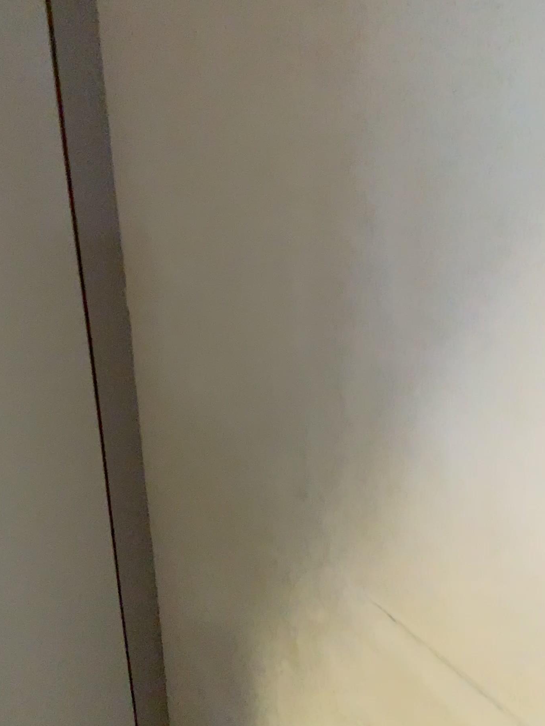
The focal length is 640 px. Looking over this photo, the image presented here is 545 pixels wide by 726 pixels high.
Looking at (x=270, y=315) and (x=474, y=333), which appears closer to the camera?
(x=474, y=333)

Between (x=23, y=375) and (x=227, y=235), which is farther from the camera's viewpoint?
(x=23, y=375)

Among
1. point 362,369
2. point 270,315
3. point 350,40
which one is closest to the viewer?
point 350,40

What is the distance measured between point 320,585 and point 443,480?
0.59 feet

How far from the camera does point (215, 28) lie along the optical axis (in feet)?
1.47

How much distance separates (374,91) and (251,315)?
0.20 metres

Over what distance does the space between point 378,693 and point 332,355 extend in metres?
0.24

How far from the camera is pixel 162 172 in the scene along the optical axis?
0.57m

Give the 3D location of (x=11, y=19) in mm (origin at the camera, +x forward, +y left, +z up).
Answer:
(571, 235, 311)

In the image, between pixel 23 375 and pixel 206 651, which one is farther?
pixel 206 651

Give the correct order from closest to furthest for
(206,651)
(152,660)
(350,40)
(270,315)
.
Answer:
(350,40) < (270,315) < (206,651) < (152,660)

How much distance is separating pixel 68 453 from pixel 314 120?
503 millimetres

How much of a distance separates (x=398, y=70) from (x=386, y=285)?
109 mm

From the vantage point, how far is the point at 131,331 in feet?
2.34

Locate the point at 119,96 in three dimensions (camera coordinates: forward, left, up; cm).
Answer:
(61, 15, 26)

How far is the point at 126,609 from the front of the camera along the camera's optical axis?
0.85 metres

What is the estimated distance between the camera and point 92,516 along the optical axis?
0.77m

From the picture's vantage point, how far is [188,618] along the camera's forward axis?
0.76 meters

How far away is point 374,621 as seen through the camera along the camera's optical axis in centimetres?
43

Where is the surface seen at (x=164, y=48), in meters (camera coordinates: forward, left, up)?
(0.52, 0.09, 0.26)

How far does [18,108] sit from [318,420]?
1.37ft

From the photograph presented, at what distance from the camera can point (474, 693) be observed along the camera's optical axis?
360 millimetres

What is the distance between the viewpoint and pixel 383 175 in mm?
335
